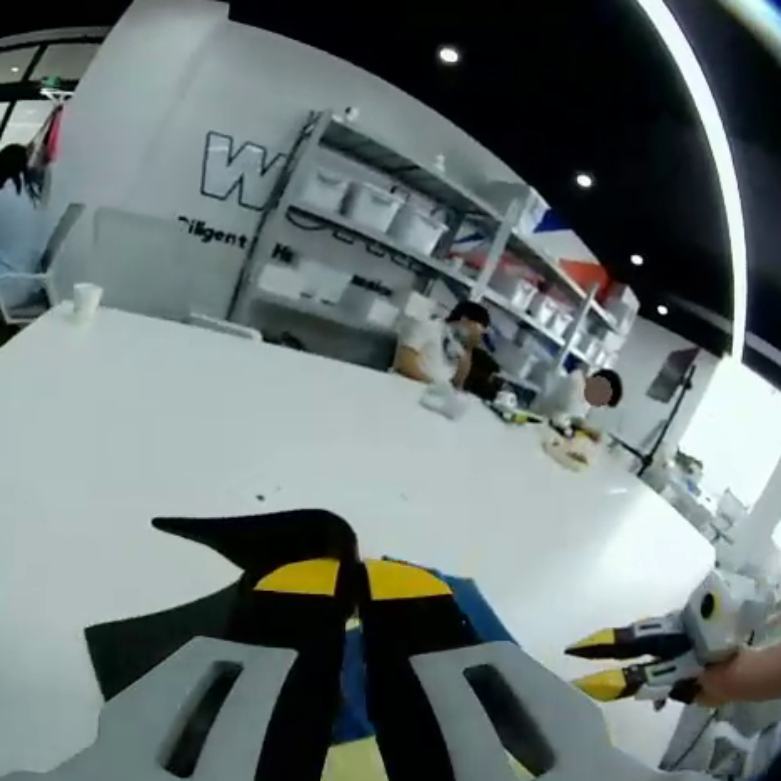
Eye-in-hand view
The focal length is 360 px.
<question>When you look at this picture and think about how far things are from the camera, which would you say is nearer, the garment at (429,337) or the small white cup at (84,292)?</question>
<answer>the small white cup</answer>
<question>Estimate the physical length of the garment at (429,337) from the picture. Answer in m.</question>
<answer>about 0.39 meters</answer>
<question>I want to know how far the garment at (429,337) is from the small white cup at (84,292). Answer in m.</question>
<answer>about 1.74 meters</answer>
